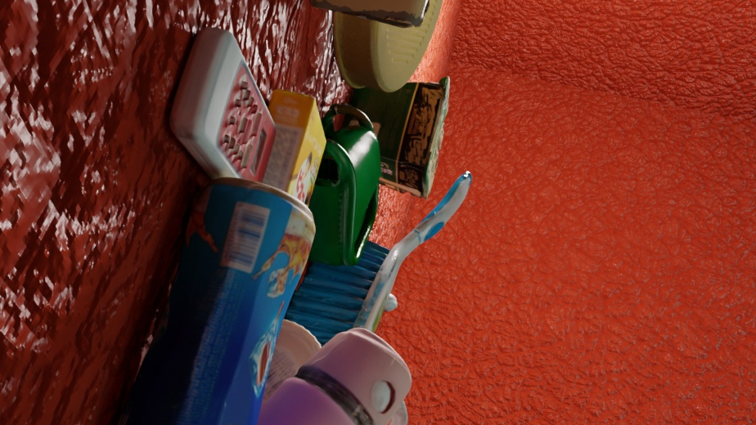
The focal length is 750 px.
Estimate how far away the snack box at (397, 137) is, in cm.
83.8
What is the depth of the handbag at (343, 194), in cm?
64.9
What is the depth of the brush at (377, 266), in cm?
72.8
